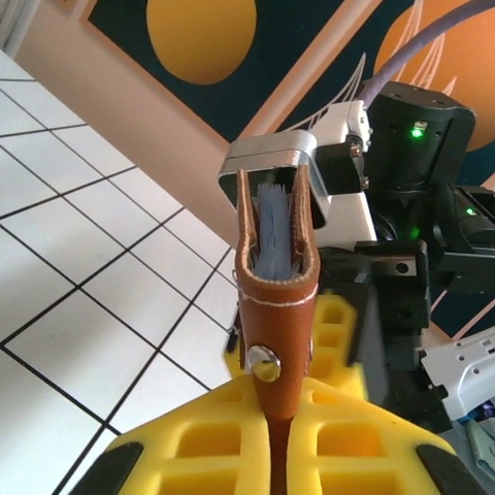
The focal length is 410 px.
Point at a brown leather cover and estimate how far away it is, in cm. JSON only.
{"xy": [276, 309], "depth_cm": 6.3}
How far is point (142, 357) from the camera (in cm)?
39.2
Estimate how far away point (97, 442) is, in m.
0.306
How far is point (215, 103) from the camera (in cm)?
67.5
